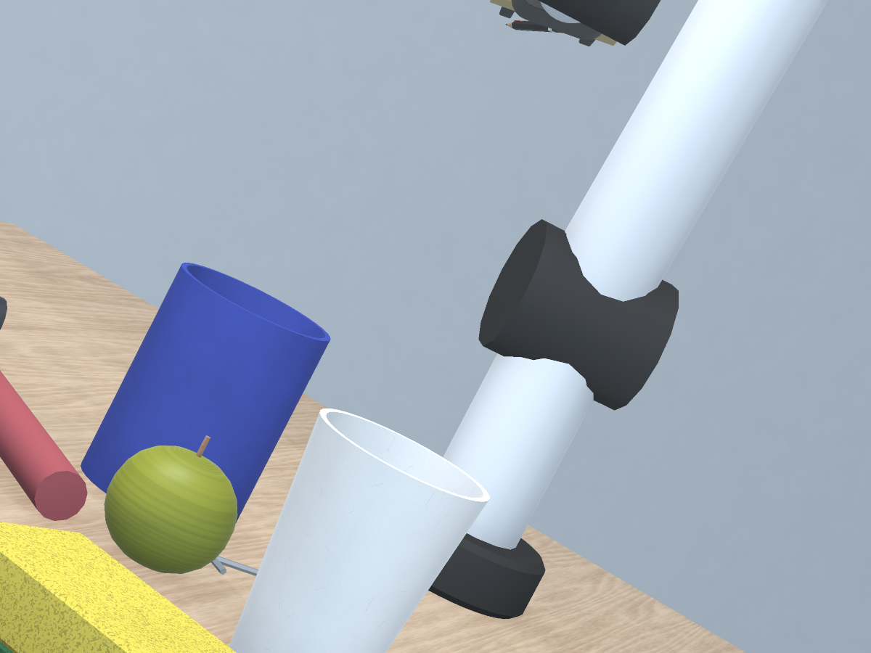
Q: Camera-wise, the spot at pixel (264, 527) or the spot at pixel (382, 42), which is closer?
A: The spot at pixel (264, 527)
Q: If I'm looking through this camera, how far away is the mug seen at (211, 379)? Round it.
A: 1.2m
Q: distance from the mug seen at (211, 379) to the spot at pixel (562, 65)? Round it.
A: 4.2m
